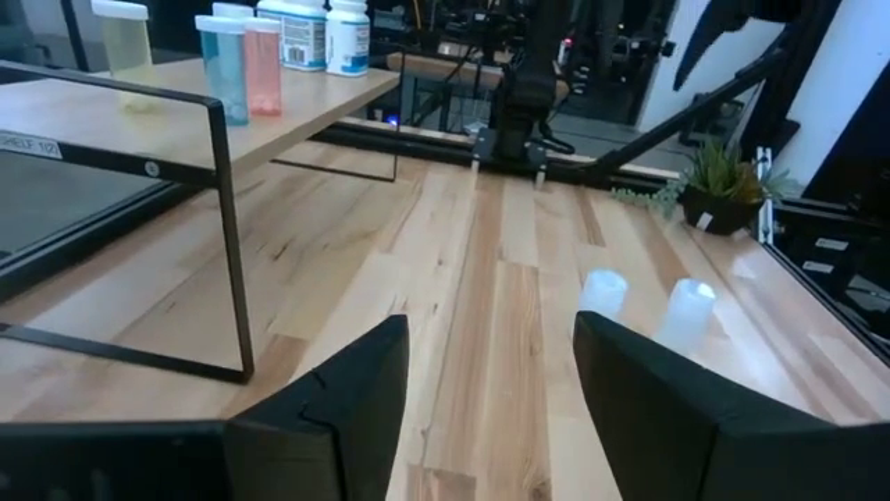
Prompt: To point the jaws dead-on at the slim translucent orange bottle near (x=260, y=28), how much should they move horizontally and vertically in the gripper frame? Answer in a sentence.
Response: The horizontal and vertical correction to target the slim translucent orange bottle near (x=260, y=28) is 13.5 cm left and 9.5 cm up.

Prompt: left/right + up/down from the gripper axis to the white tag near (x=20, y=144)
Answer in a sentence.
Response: The alignment correction needed for the white tag near (x=20, y=144) in the tool frame is 23.2 cm left and 3.1 cm up.

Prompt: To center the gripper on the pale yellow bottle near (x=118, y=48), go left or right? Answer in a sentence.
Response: The lateral correction needed for the pale yellow bottle near (x=118, y=48) is to the left.

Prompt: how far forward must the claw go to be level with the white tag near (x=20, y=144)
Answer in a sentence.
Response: The forward distance from the fingertips along the gripper's axis to the white tag near (x=20, y=144) is 13.9 cm.

